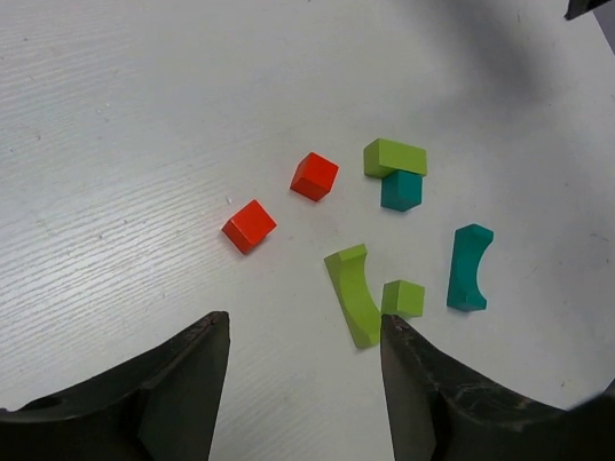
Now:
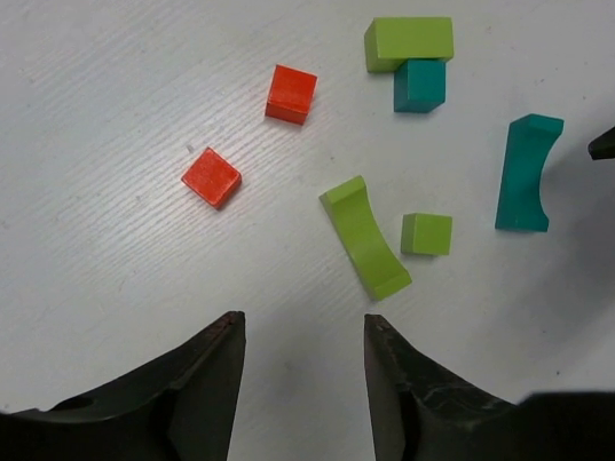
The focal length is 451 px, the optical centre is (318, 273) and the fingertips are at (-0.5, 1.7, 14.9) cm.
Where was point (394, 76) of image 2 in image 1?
[382, 181]
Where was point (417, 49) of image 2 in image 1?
[405, 164]
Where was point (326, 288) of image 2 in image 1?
[322, 335]
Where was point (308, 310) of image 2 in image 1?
[306, 353]
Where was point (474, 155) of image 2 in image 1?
[433, 248]
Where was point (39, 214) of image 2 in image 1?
[85, 229]
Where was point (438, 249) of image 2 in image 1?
[414, 310]
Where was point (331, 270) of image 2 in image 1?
[327, 320]
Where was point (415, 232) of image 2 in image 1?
[399, 294]
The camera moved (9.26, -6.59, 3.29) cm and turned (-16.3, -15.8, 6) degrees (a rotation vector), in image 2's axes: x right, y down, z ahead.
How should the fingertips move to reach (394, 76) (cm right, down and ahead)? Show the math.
In image 1: (382, 181)
Lens distortion: small
With the camera's turn undone = (382, 181) rotated by (16.3, 15.8, -6) degrees = (514, 4)
Disparity in x = 514 - 394 = 120 px
Pixels from centre = 514 - 318 = 196 px
Depth = (focal length * move right - pixels from centre * move ahead) / disparity = (451 * 9.26 - 196 * 3.29) / 120 = (4176.26 - 644.84) / 120 = 3531.42 / 120 = 29.4 cm
Right of the camera = (x - centre x) * depth / focal length = (394 - 318) * 29.4 / 451 = 5.0 cm
Down from the camera = (y - centre y) * depth / focal length = (76 - 273) * 29.4 / 451 = -12.8 cm
From the fingertips = (right, down, depth) - fingertips = (5.0, -12.8, 29.4) - (-0.5, 1.7, 14.9) = (5.5, -14.5, 14.5) cm
Between the fingers? no
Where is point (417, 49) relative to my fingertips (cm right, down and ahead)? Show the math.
In image 1: (405, 164)
Lens distortion: small
With the camera's turn undone = (405, 164) rotated by (16.3, 15.8, -6) degrees = (544, -26)
Disparity in x = 544 - 417 = 127 px
Pixels from centre = 544 - 318 = 226 px
Depth = (focal length * move right - pixels from centre * move ahead) / disparity = (451 * 9.26 - 226 * 3.29) / 127 = (4176.26 - 743.54) / 127 = 3432.72 / 127 = 27.0 cm
Right of the camera = (x - centre x) * depth / focal length = (417 - 318) * 27.0 / 451 = 5.9 cm
Down from the camera = (y - centre y) * depth / focal length = (49 - 273) * 27.0 / 451 = -13.4 cm
From the fingertips = (right, down, depth) - fingertips = (5.9, -13.4, 27.0) - (-0.5, 1.7, 14.9) = (6.4, -15.1, 12.1) cm
Between the fingers? no
